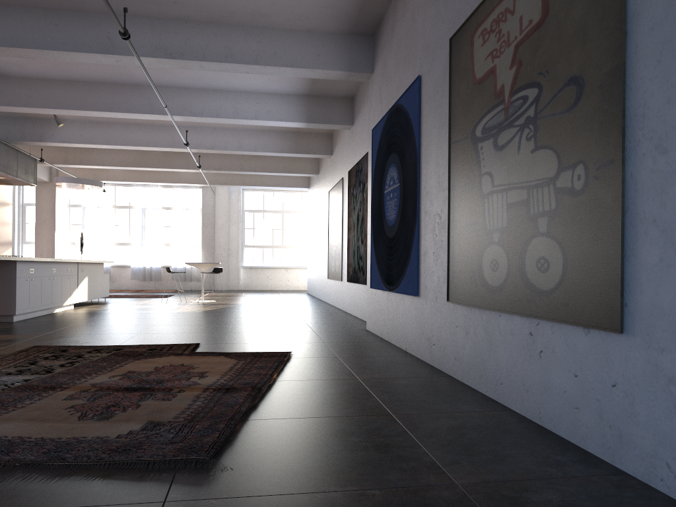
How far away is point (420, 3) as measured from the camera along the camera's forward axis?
5611 mm

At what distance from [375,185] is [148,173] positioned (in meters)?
12.9

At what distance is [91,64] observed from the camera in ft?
29.7

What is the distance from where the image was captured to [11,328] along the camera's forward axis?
25.5 feet

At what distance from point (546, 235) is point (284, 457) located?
175 cm

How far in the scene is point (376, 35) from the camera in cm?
766

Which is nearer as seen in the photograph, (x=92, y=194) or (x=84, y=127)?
(x=84, y=127)

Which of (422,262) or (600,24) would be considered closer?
(600,24)

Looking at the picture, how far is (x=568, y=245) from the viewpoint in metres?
2.90

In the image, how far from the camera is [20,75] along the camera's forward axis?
964cm

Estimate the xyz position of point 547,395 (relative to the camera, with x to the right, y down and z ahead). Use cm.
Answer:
(99, 69, 312)

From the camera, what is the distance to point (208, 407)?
3.41 m

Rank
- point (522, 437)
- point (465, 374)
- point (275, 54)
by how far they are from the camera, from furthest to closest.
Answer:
point (275, 54) → point (465, 374) → point (522, 437)

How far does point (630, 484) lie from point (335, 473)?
1.18 meters

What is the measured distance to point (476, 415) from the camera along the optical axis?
133 inches

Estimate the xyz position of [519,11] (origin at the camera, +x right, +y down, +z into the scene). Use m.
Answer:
(0.93, -1.51, 3.47)

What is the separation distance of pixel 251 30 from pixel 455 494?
6891 mm

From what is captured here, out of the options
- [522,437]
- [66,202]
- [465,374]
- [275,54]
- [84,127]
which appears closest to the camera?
[522,437]

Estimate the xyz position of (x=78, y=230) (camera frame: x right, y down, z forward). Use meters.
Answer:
(-10.02, -1.28, 20.63)

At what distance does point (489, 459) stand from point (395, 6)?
5.56 m

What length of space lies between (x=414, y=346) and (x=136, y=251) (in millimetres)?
17371

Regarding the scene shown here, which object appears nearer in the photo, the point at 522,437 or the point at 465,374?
the point at 522,437

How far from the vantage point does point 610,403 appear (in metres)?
2.57
